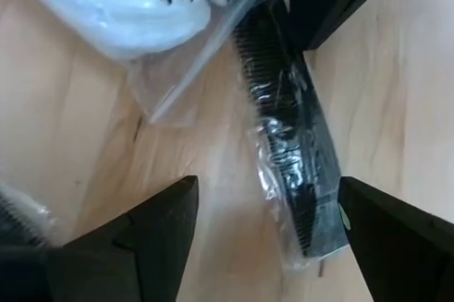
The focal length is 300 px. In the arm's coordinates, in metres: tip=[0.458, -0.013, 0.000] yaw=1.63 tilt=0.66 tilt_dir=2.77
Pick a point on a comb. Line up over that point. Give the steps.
Comb: pixel (288, 175)
Going straight down, the gripper lands at: (258, 189)
Offset right in the image ≈ 0.014 m
Offset up in the image ≈ 0.006 m
Image right, in the arm's axes = (cos(yaw), sin(yaw)) = (cos(1.63), sin(1.63)) = (-0.059, 0.998)
Image up, in the arm's axes = (-sin(yaw), cos(yaw)) = (-0.998, -0.059)
Move = offset right * image right + offset up * image up = 0.014 * (-0.059, 0.998) + 0.006 * (-0.998, -0.059) = (-0.007, 0.014) m
Target = tip + move = (0.458, -0.013) + (-0.007, 0.014) = (0.451, 0.001) m
Distance to move = sqrt((-0.007)^2 + 0.014^2) = 0.016 m
Lined up before moving (within 0.02 m)? 0.016 < 0.02, so yes
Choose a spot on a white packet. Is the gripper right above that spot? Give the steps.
White packet: pixel (150, 3)
Going straight down, the gripper lands at: (258, 189)
Offset right in the image ≈ -0.046 m
Offset up in the image ≈ 0.058 m
Image right, in the arm's axes = (cos(yaw), sin(yaw)) = (cos(1.63), sin(1.63)) = (-0.059, 0.998)
Image up, in the arm's axes = (-sin(yaw), cos(yaw)) = (-0.998, -0.059)
Move = offset right * image right + offset up * image up = -0.046 * (-0.059, 0.998) + 0.058 * (-0.998, -0.059) = (-0.055, -0.049) m
Target = tip + move = (0.458, -0.013) + (-0.055, -0.049) = (0.403, -0.062) m
Distance to move = sqrt((-0.055)^2 + (-0.049)^2) = 0.074 m
Lined up (within 0.02 m)? 0.074 >= 0.02, so no
